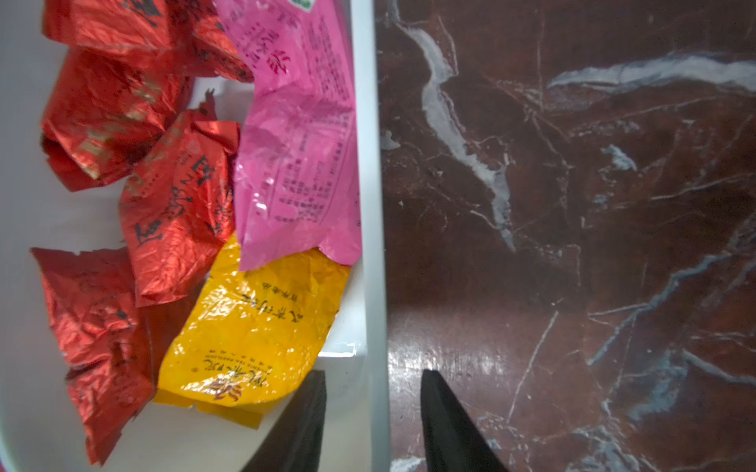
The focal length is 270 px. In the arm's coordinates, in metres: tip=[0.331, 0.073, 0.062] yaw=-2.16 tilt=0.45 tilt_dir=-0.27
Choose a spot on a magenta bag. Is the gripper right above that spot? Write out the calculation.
Magenta bag: at (295, 177)
Where the gripper would land: (387, 328)
Error right in the image ≈ -0.025 m
Error up in the image ≈ 0.068 m
Image right, in the arm's axes = (cos(yaw), sin(yaw)) = (cos(-2.16), sin(-2.16)) = (-0.556, -0.831)
Image up, in the arm's axes = (-sin(yaw), cos(yaw)) = (0.831, -0.556)
Move = error right × image right + error up × image up = -0.025 × (-0.556, -0.831) + 0.068 × (0.831, -0.556) = (0.070, -0.017) m
Goal = tip + move = (0.331, 0.073) + (0.070, -0.017) = (0.401, 0.056) m
Distance to move = √(0.070² + (-0.017)²) = 0.072 m
Lined up (within 0.02 m)? 0.072 ≥ 0.02, so no
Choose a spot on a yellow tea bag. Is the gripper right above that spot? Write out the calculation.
Yellow tea bag: at (248, 345)
Where the gripper would land: (387, 328)
Error right in the image ≈ -0.059 m
Error up in the image ≈ 0.003 m
Image right, in the arm's axes = (cos(yaw), sin(yaw)) = (cos(-2.16), sin(-2.16)) = (-0.556, -0.831)
Image up, in the arm's axes = (-sin(yaw), cos(yaw)) = (0.831, -0.556)
Move = error right × image right + error up × image up = -0.059 × (-0.556, -0.831) + 0.003 × (0.831, -0.556) = (0.035, 0.047) m
Goal = tip + move = (0.331, 0.073) + (0.035, 0.047) = (0.366, 0.120) m
Distance to move = √(0.035² + 0.047²) = 0.059 m
Lined up (within 0.02 m)? 0.059 ≥ 0.02, so no
